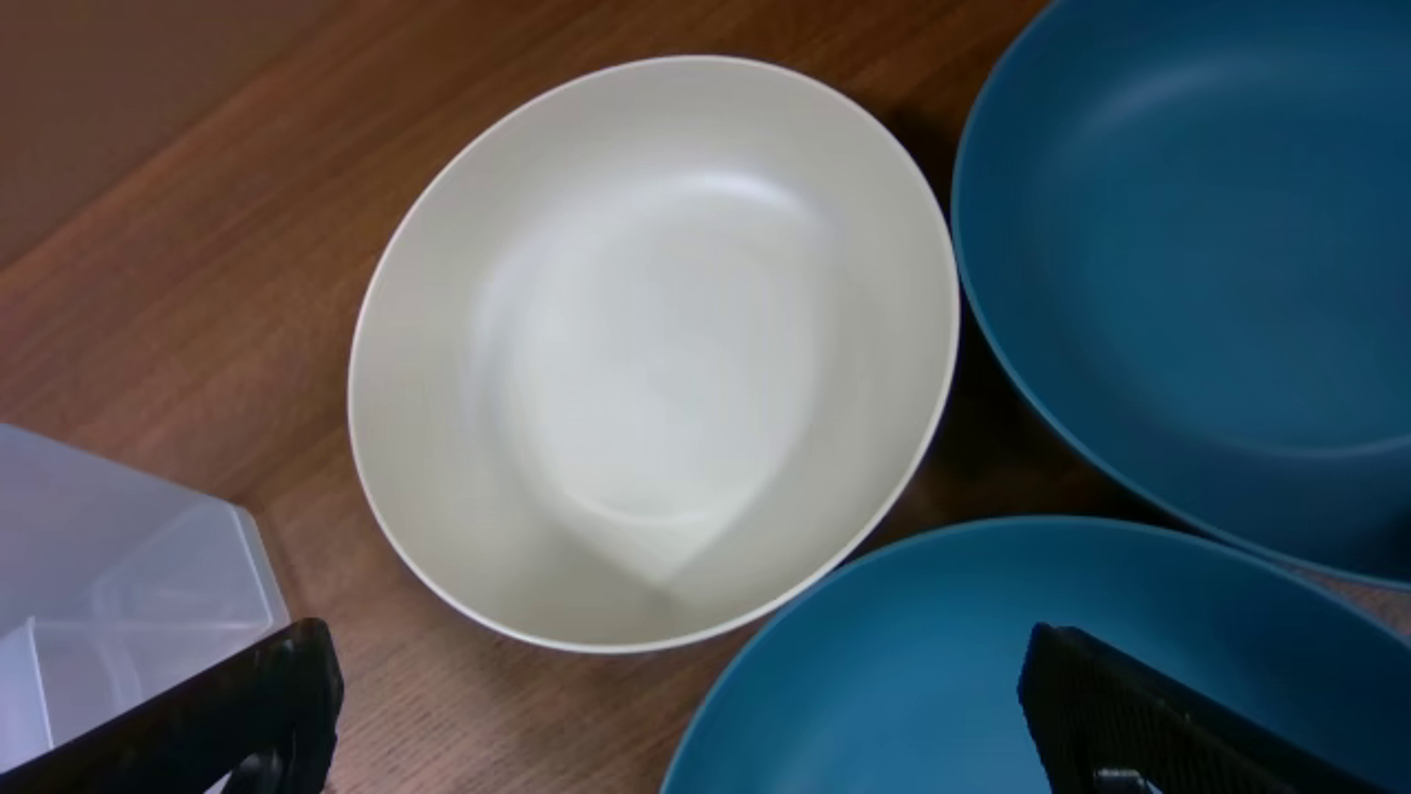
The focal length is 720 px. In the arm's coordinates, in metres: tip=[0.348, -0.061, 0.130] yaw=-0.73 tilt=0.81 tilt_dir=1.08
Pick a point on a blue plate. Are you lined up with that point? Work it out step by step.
Blue plate: pixel (865, 702)
Spot straight below the gripper: (796, 657)
Error right in the picture: about 0.016 m
Error up in the picture: about -0.012 m
Picture right, in the arm's axes = (cos(yaw), sin(yaw)) = (cos(-0.73), sin(-0.73)) = (0.745, -0.667)
Picture up, in the arm's axes = (-sin(yaw), cos(yaw)) = (0.667, 0.745)
Move = error right * picture right + error up * picture up = 0.016 * (0.745, -0.667) + (-0.012) * (0.667, 0.745) = (0.004, -0.020) m
New position = tip + move = (0.348, -0.061) + (0.004, -0.020) = (0.352, -0.081) m
Length of the move = sqrt(0.004^2 + (-0.020)^2) = 0.02040 m
Lined up (within 0.02 m)? 0.02040 >= 0.02, so no
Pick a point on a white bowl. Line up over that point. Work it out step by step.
White bowl: pixel (658, 323)
Spot straight below the gripper: (796, 657)
Error right in the picture: about -0.053 m
Error up in the picture: about 0.122 m
Picture right, in the arm's axes = (cos(yaw), sin(yaw)) = (cos(-0.73), sin(-0.73)) = (0.745, -0.667)
Picture up, in the arm's axes = (-sin(yaw), cos(yaw)) = (0.667, 0.745)
Move = error right * picture right + error up * picture up = -0.053 * (0.745, -0.667) + 0.122 * (0.667, 0.745) = (0.042, 0.126) m
New position = tip + move = (0.348, -0.061) + (0.042, 0.126) = (0.390, 0.065) m
Length of the move = sqrt(0.042^2 + 0.126^2) = 0.133 m
Lined up to begin with (within 0.02 m)? 0.133 >= 0.02, so no
